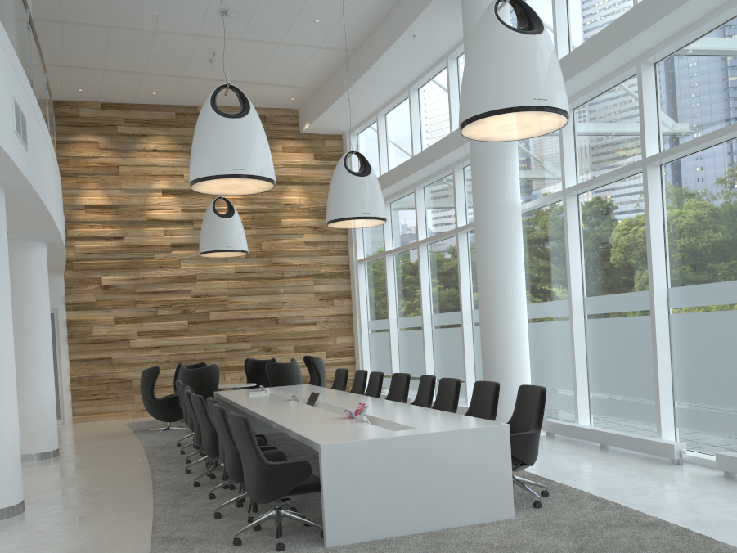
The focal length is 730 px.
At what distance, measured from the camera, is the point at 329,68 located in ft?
47.6

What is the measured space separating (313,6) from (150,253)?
260 inches

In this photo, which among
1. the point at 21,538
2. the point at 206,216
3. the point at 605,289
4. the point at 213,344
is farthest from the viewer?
the point at 213,344

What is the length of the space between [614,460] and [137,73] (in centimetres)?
1129

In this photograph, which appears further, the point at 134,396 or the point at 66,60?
the point at 134,396

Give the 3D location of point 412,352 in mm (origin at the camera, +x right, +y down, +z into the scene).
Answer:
(890, 1525, 14526)

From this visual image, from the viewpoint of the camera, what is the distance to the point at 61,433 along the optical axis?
13133mm

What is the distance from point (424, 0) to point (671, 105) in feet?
15.0

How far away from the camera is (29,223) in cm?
913

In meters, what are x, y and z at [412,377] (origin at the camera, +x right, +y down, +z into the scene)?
(0.89, 2.04, 14.56)

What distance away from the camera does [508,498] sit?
5425 millimetres

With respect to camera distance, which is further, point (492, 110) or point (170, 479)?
point (170, 479)

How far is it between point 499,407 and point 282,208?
853 cm

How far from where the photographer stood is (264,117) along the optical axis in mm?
16718

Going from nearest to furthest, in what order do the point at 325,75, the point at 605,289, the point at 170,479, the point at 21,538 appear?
the point at 21,538 < the point at 170,479 < the point at 605,289 < the point at 325,75

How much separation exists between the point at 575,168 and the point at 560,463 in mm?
3890

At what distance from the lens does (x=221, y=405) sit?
11.2 metres

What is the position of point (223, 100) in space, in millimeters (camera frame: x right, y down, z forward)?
(-3110, -3769, 16038)

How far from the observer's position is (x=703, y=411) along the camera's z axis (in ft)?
23.7

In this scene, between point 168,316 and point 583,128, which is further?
point 168,316

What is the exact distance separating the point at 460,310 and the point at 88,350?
793cm

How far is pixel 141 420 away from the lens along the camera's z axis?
48.6ft

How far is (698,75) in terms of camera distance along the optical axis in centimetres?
730
